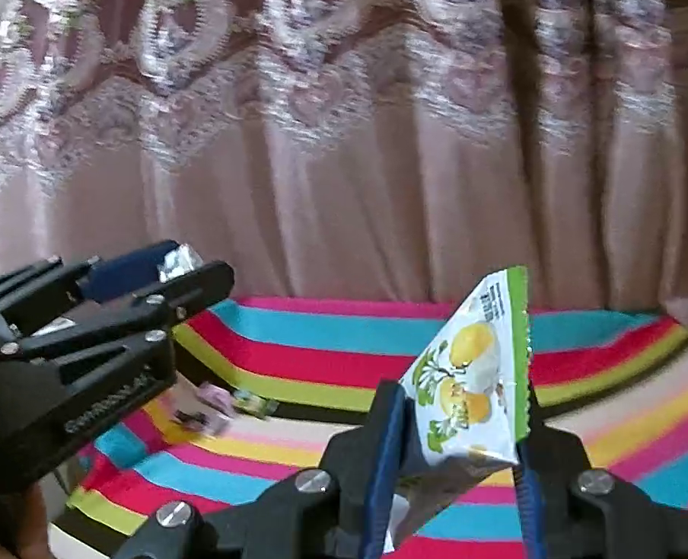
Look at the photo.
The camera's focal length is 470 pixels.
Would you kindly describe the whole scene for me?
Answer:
A black gripper with blue pads holds a white and green packet printed with yellow fruit, and a second black gripper reaches in from the left with something shiny in its jaws. Beneath them is a brightly striped cloth with a few small wrapped items on it. A curtain with ornate silvery patterns hangs behind.
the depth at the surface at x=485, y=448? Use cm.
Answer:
9.1 cm
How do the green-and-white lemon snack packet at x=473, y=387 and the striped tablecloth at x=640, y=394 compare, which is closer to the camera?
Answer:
the green-and-white lemon snack packet
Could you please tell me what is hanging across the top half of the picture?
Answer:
A pinkish-brown patterned curtain
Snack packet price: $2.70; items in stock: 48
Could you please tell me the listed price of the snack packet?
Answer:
$2.70
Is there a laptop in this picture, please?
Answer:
No, there is no laptop in view.
